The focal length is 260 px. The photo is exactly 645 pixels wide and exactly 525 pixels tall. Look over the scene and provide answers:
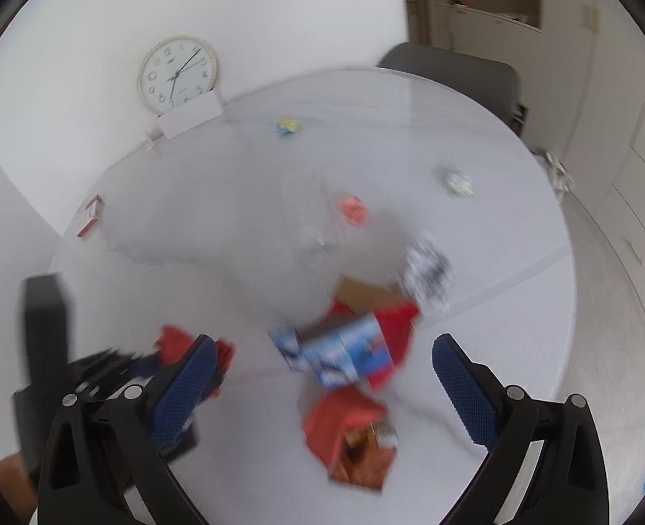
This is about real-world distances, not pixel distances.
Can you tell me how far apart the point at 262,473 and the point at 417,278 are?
240 mm

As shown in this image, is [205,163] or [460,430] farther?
[205,163]

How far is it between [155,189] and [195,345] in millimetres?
543

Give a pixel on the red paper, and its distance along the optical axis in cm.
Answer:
(172, 345), 18.2 cm

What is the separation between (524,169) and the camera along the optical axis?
330 mm

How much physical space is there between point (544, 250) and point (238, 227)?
0.43 meters

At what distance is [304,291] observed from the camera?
289 millimetres

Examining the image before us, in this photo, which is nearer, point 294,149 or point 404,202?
point 404,202

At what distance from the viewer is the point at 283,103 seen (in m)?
0.58

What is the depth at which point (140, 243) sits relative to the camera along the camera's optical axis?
398mm

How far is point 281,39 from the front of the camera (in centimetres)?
56.1

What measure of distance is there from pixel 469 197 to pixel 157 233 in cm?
50.3

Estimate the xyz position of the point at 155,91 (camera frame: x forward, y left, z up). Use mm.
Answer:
(537, 492, 505)

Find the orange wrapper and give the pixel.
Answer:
[341,414]

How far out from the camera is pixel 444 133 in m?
0.41

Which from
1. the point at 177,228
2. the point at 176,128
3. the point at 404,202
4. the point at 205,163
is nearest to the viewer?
the point at 404,202

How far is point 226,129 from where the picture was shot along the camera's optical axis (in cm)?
55.9

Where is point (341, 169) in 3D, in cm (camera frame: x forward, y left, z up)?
(38.8, -2.8, 14.2)

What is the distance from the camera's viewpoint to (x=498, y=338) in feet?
0.71

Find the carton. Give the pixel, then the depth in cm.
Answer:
[336, 358], 19.3 cm
